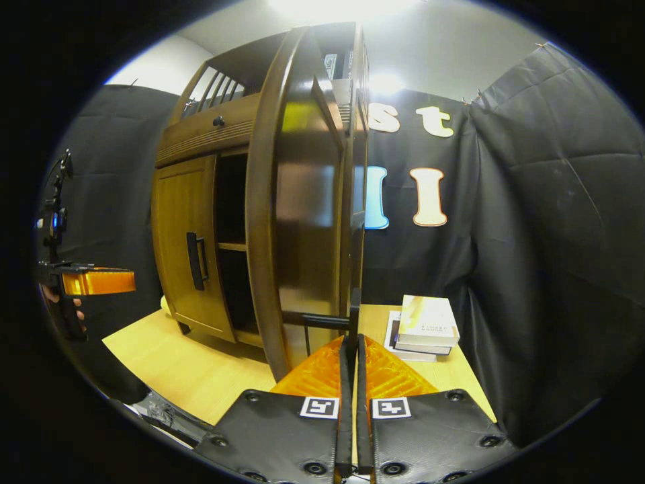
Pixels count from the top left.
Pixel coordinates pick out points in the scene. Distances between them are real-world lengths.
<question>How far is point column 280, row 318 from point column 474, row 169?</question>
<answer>702 mm.</answer>
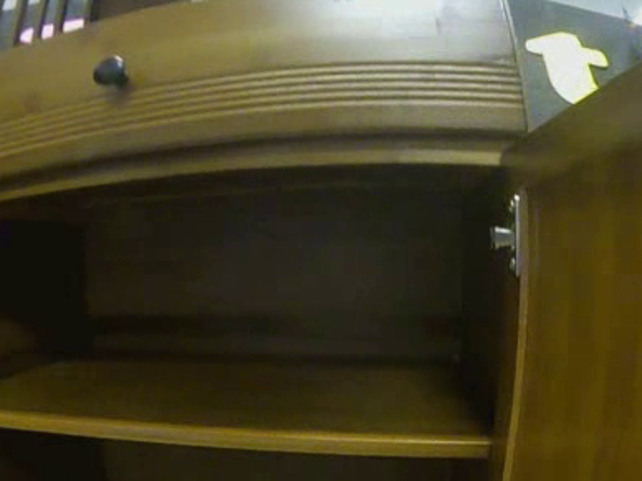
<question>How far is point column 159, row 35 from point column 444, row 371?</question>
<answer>504 mm.</answer>
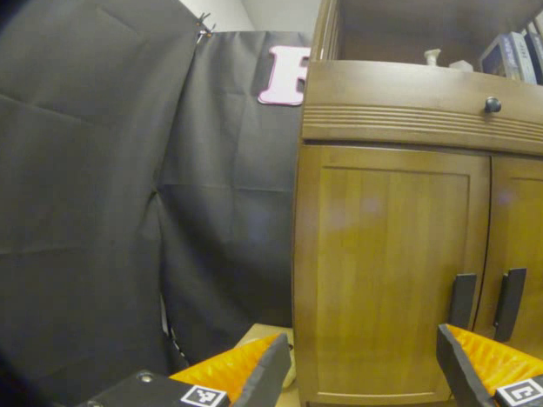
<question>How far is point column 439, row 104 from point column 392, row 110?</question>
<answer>69 mm.</answer>
